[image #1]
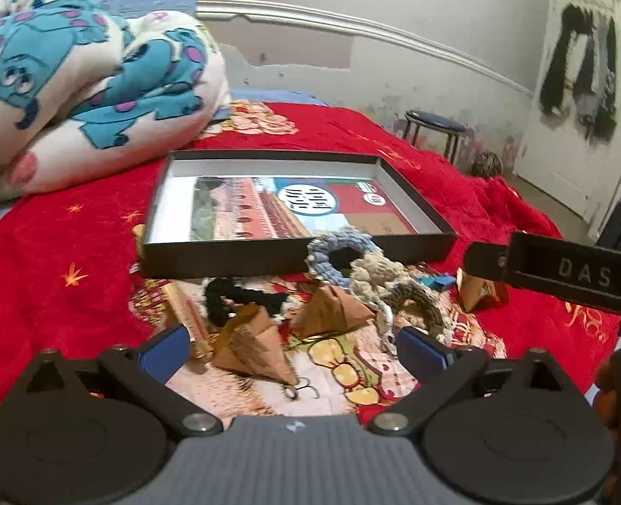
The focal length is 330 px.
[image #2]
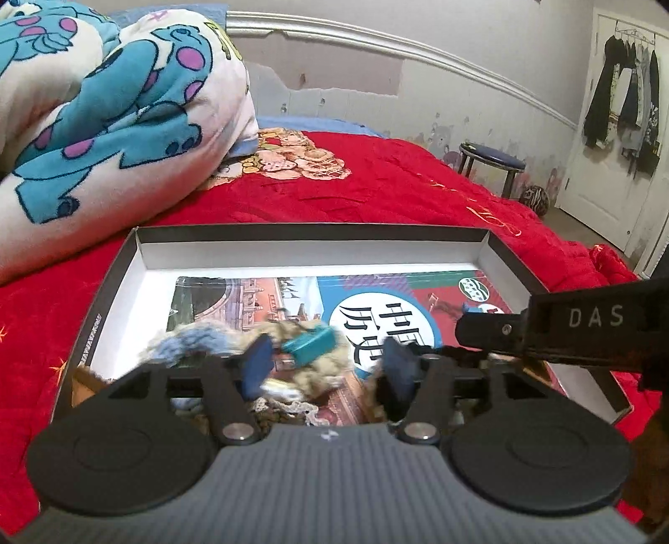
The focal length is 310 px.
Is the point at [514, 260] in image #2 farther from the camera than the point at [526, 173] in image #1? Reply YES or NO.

NO

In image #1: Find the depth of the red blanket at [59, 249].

262mm

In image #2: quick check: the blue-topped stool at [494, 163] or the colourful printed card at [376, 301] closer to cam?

the colourful printed card

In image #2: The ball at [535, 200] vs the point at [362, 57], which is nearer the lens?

the point at [362, 57]

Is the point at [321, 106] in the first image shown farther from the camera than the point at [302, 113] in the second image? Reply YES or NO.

NO

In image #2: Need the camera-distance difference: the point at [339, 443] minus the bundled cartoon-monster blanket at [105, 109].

-153mm

